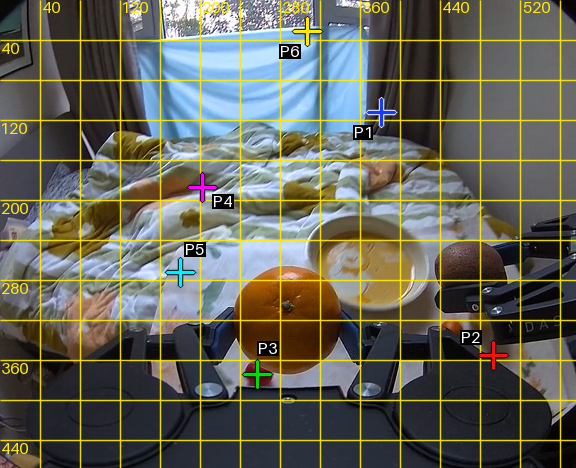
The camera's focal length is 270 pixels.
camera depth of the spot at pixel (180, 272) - 41.2 cm
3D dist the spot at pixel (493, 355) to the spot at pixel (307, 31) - 153.1 cm
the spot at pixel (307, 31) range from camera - 105.8 cm
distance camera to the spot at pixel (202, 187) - 89.2 cm
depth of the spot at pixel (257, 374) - 27.7 cm
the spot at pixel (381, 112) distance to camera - 125.5 cm
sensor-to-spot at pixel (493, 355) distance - 28.2 cm
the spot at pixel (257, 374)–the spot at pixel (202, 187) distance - 76.2 cm
